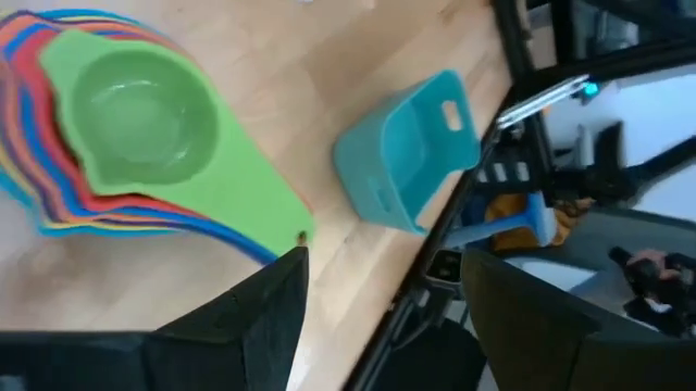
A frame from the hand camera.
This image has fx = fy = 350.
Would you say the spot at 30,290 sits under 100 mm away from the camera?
no
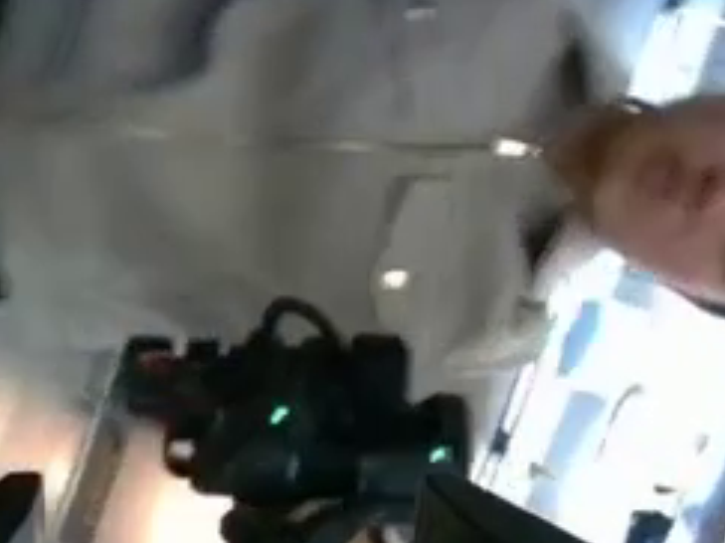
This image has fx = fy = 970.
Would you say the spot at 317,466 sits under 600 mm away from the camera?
yes
